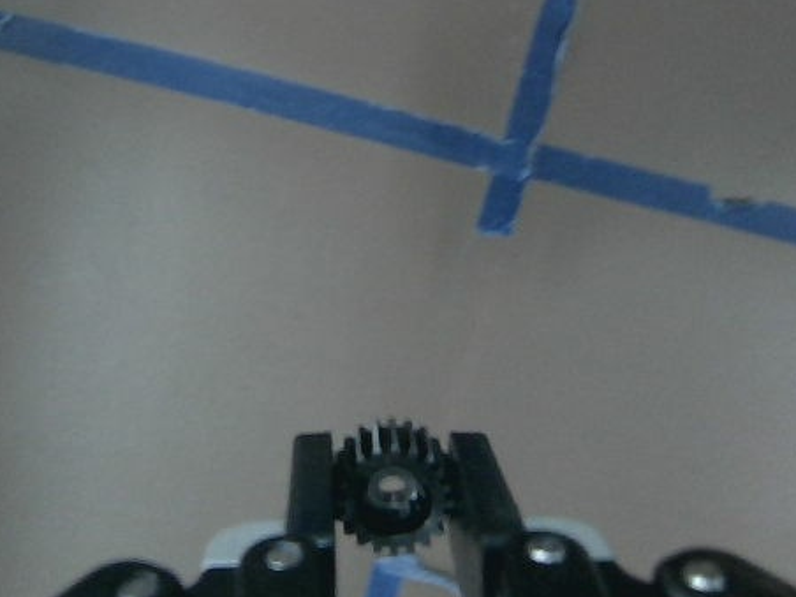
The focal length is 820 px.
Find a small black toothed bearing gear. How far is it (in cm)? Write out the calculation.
Pixel: (390, 471)
Endpoints: (388, 421), (396, 551)
Size in the image = sqrt((396 - 388)**2 + (551 - 421)**2) = 130 px
Actual size ~ 2.3 cm
Depth = focal length * actual size / size in the image = 820 * 2.3 / 130 = 14.5 cm
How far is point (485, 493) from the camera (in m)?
0.132
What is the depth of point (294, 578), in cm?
10.8
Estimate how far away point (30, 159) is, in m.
0.215
